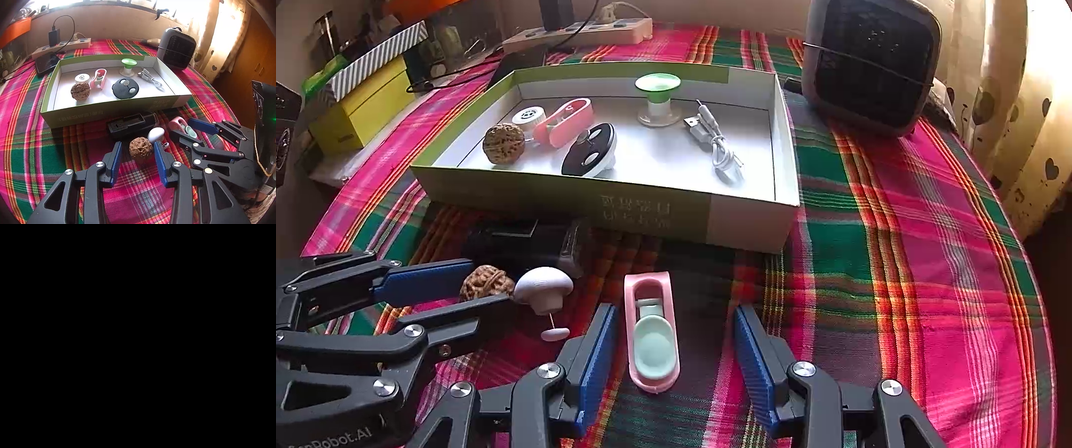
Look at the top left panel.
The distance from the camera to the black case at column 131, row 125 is 4.9 inches.
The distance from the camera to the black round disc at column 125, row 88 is 6.6 inches.
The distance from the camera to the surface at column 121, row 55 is 8.3 inches.
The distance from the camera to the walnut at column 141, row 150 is 4.3 inches.
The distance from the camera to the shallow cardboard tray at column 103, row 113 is 5.2 inches.
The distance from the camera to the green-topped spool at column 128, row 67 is 8.1 inches.
